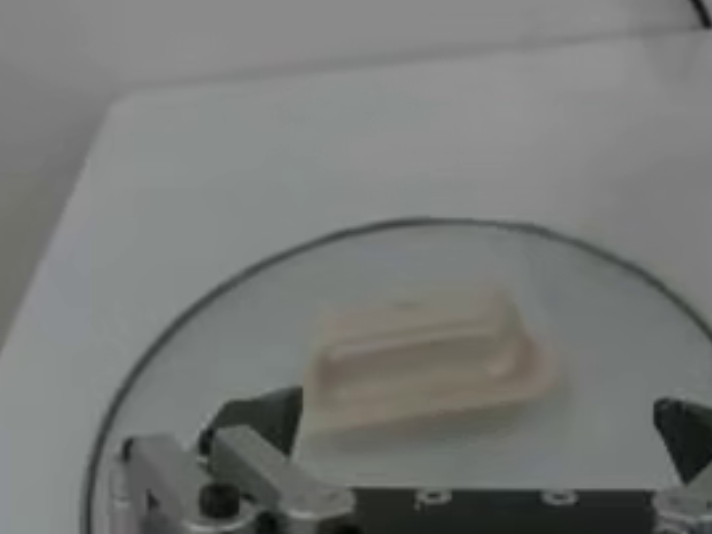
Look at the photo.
viewer distance to pixel (381, 144) = 55.3cm
viewer distance to pixel (652, 96) = 56.2cm
viewer distance to pixel (344, 195) = 51.4cm
